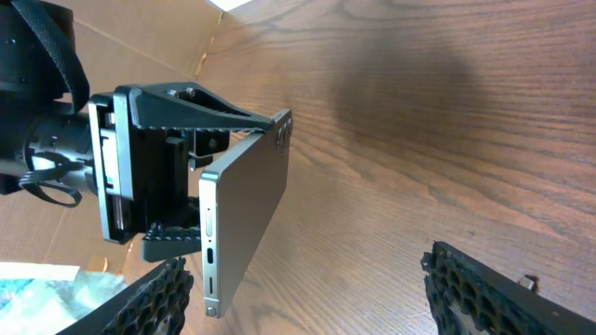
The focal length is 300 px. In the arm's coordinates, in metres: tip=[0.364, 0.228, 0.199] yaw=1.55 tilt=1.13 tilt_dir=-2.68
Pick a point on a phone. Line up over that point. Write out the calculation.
Phone: at (243, 180)
Where the gripper would land: (489, 309)
Gap right in the image ~ -0.046 m
Gap up in the image ~ 0.053 m
Image right, in the arm's axes = (cos(yaw), sin(yaw)) = (cos(1.55), sin(1.55)) = (0.021, 1.000)
Image up, in the arm's axes = (-sin(yaw), cos(yaw)) = (-1.000, 0.021)
Move = gap right * image right + gap up * image up = -0.046 * (0.021, 1.000) + 0.053 * (-1.000, 0.021) = (-0.054, -0.045) m
New position = tip + move = (0.364, 0.228) + (-0.054, -0.045) = (0.310, 0.183) m
Length of the move = sqrt((-0.054)**2 + (-0.045)**2) = 0.070 m
Lined up before the move (within 0.02 m)? 0.070 >= 0.02, so no
